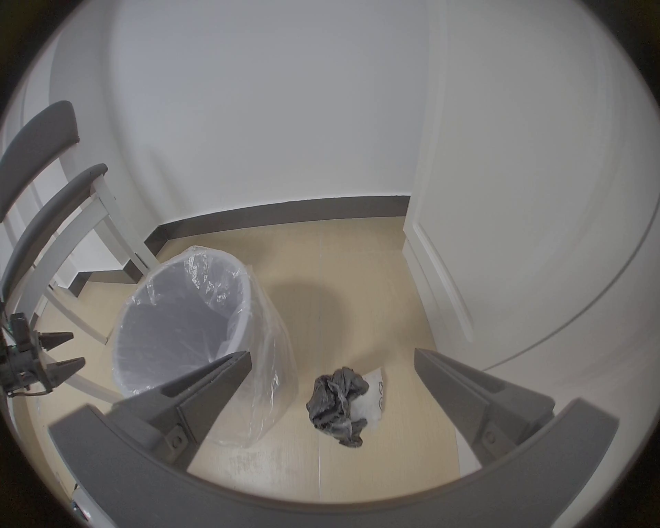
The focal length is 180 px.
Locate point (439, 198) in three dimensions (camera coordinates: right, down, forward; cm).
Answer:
(20.0, -12.1, 28.2)

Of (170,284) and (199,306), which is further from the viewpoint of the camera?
(199,306)

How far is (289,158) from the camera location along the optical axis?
1.705 ft

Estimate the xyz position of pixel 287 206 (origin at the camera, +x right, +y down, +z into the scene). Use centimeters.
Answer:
(-16.2, -22.2, 64.4)

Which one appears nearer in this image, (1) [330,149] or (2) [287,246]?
(1) [330,149]

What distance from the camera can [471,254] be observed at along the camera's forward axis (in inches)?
8.51

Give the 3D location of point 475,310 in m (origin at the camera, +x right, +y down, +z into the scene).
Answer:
(0.210, 0.066, 0.209)

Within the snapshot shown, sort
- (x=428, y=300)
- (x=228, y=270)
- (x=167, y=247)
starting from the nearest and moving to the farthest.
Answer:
(x=228, y=270)
(x=428, y=300)
(x=167, y=247)

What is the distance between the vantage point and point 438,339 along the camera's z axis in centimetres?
33.3

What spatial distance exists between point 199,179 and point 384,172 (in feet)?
2.231

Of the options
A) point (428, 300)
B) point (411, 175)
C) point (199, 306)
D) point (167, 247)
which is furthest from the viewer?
point (167, 247)

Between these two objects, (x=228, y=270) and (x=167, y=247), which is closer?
(x=228, y=270)

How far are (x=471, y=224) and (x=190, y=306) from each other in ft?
1.511

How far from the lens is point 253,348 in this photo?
6.15 inches

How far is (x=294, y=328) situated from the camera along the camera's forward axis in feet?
1.324

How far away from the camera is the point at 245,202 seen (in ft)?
2.050

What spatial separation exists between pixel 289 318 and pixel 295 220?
411mm

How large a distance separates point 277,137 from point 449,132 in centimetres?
47.4

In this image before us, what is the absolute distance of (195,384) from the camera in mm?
49

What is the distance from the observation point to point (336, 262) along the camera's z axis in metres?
0.537

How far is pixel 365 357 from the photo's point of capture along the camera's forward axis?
13.65 inches

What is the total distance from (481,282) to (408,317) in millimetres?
228

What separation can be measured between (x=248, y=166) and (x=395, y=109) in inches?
19.88
